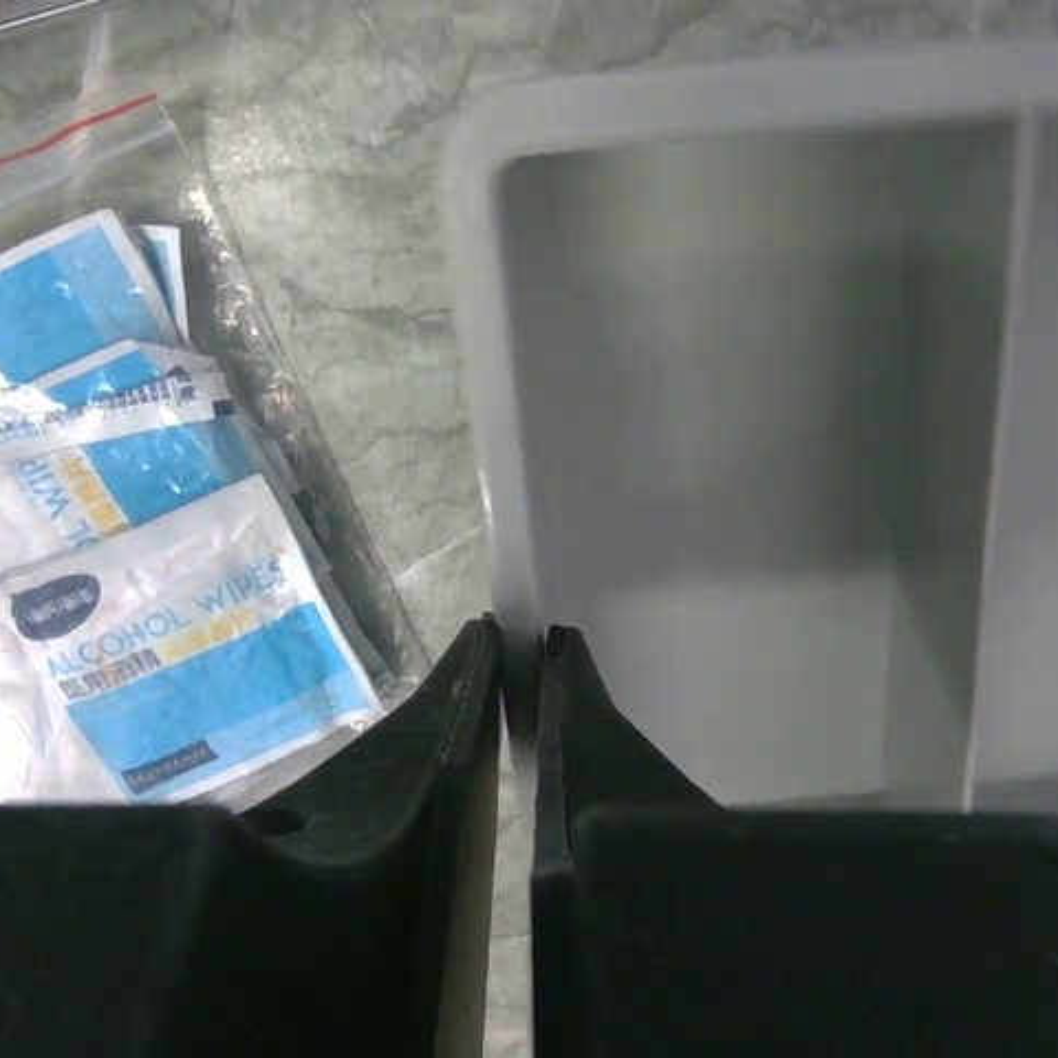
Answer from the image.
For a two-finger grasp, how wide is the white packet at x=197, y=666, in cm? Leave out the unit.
4.9

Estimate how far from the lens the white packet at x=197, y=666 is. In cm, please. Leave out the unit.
16.2

